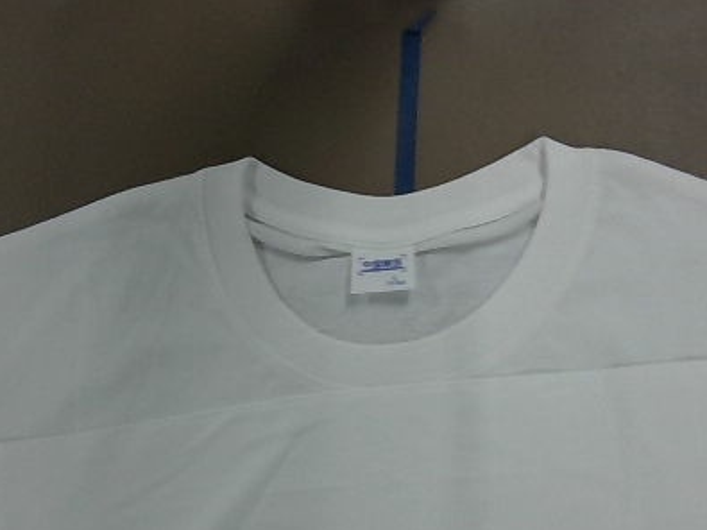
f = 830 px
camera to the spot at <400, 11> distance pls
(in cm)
43.8 centimetres
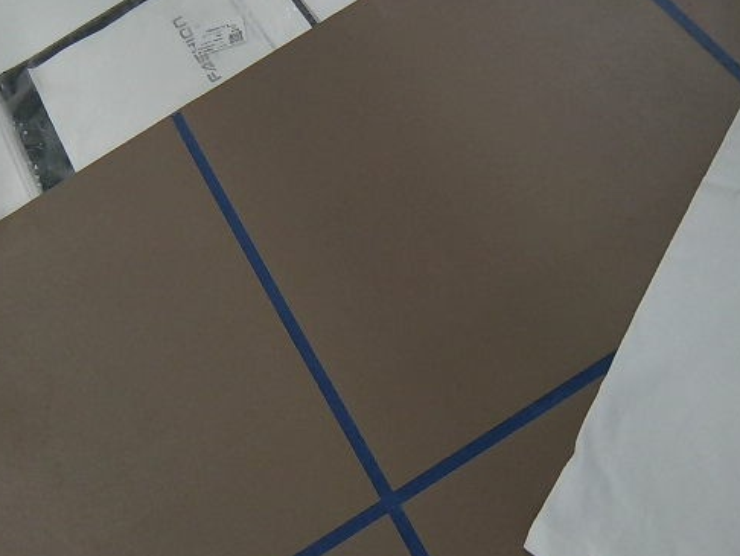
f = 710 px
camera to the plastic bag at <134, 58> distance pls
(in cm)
83.2 centimetres
